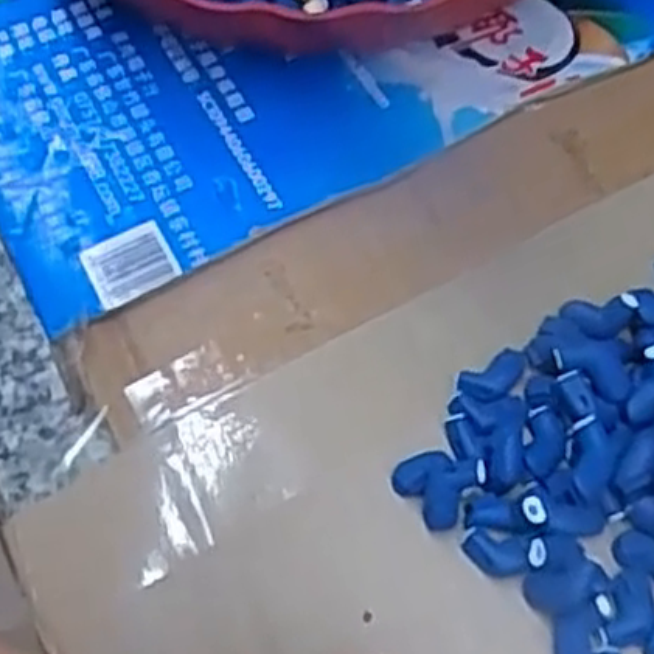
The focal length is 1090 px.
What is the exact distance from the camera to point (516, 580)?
0.297 metres

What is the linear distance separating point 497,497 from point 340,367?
0.061m

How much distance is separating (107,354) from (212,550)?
0.069 m

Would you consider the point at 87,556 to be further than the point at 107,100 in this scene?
No

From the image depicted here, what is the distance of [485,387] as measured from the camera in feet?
1.042

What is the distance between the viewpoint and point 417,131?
368 millimetres

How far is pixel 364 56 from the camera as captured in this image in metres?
0.376

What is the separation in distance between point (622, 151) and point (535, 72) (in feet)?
0.138

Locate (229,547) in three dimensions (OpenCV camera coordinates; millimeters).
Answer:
(-27, 59, 304)

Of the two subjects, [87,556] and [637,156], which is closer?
[87,556]

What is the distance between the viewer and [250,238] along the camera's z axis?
34.6 centimetres

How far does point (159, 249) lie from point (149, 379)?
43 millimetres

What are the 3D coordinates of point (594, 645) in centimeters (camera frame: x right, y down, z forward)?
(6.6, 7.8, 28.2)

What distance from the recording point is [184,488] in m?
0.310

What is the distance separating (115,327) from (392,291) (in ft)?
0.281

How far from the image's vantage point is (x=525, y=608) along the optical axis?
0.963 feet

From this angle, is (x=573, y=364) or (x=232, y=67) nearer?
(x=573, y=364)

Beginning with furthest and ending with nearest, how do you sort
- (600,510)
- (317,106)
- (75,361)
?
(317,106)
(75,361)
(600,510)

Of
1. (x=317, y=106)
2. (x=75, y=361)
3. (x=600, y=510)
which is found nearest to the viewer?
(x=600, y=510)

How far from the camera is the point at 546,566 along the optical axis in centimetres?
28.8

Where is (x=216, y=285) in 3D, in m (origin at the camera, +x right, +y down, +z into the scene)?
(-0.035, -0.013, 0.343)

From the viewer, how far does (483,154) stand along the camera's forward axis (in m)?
0.366
